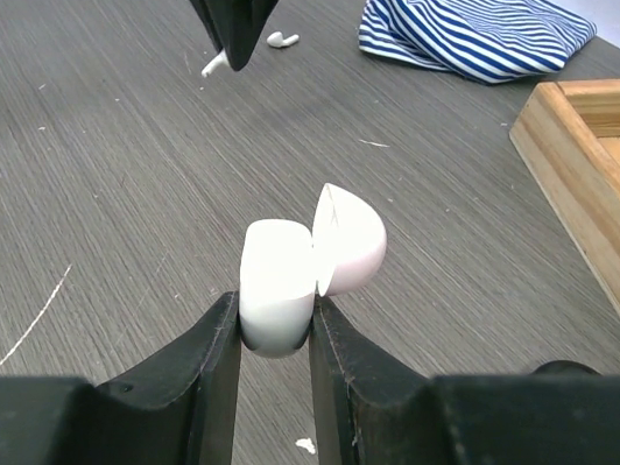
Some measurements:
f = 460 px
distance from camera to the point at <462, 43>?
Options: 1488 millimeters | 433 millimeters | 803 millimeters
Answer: 433 millimeters
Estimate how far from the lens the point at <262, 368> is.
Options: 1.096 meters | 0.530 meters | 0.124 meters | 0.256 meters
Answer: 0.256 meters
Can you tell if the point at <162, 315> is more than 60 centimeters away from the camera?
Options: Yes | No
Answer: No
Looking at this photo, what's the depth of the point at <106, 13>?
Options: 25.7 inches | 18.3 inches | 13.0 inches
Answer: 18.3 inches
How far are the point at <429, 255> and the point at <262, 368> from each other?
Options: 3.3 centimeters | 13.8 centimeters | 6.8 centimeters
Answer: 13.8 centimeters
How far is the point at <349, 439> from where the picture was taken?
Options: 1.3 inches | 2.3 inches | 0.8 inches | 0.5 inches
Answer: 2.3 inches
